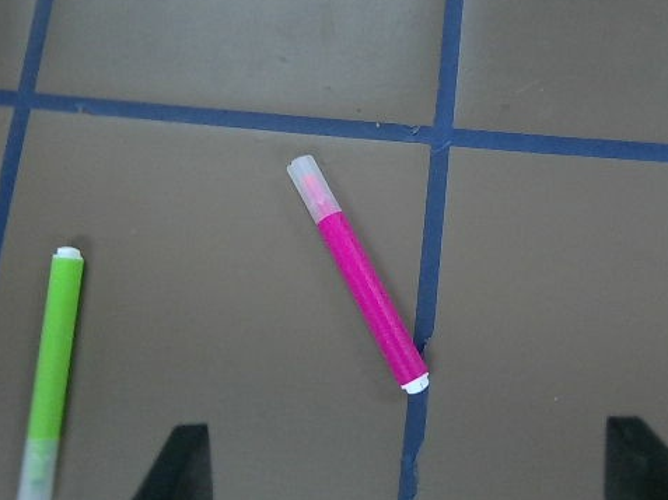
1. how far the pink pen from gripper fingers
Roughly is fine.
16 centimeters
